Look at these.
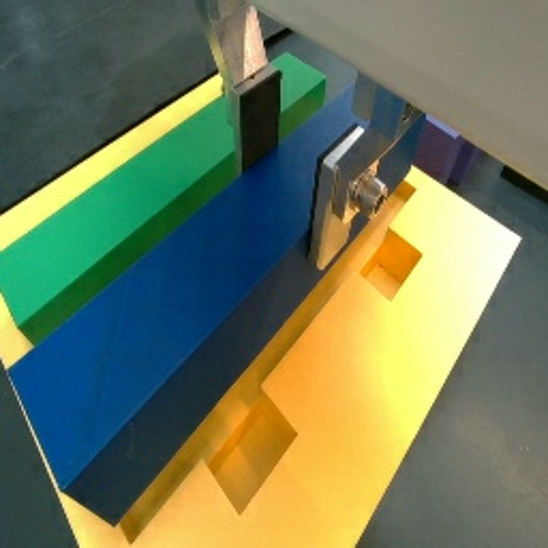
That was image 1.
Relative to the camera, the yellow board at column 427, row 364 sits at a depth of 15 centimeters.
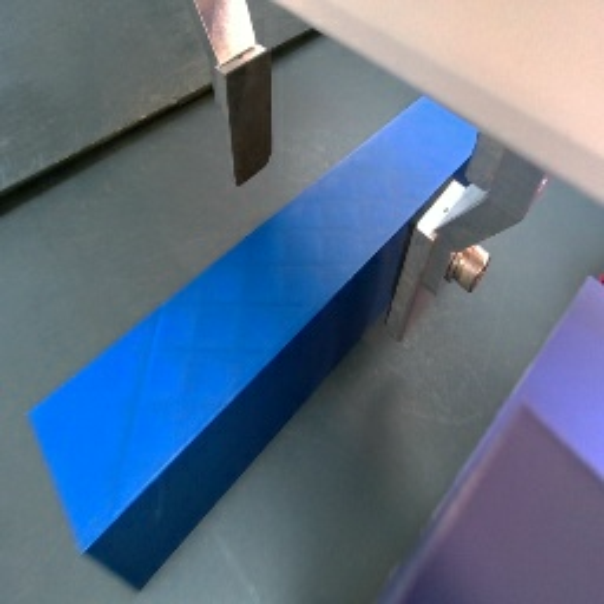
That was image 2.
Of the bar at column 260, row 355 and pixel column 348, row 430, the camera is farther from pixel column 348, row 430.
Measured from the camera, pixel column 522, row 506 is 6 centimeters away.
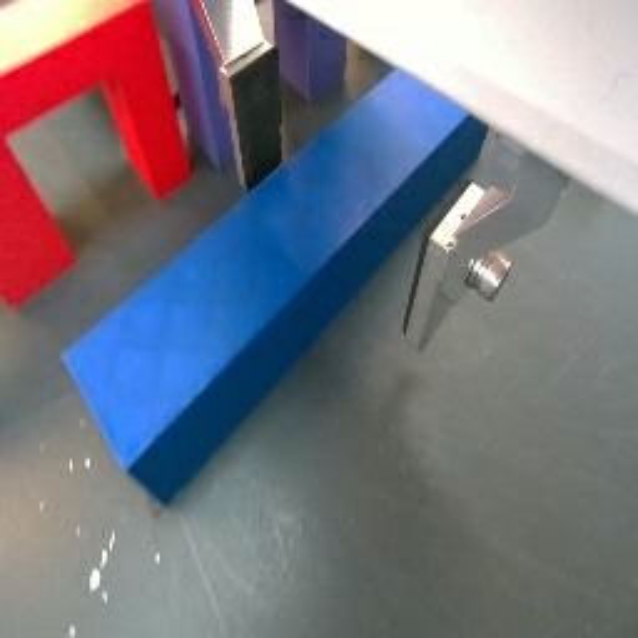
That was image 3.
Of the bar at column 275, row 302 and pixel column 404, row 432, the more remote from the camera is pixel column 404, row 432.
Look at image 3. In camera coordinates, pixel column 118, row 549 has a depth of 13 centimeters.
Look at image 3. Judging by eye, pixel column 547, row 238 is 19 centimeters from the camera.
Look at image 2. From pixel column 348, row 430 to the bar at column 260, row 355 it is 5 centimeters.
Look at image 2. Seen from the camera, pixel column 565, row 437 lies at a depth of 6 centimeters.
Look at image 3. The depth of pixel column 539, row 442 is 15 centimeters.
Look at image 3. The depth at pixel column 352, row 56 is 24 centimeters.
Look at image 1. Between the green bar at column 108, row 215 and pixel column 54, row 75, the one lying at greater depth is pixel column 54, row 75.
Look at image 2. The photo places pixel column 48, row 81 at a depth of 20 centimeters.
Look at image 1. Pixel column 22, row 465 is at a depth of 18 centimeters.
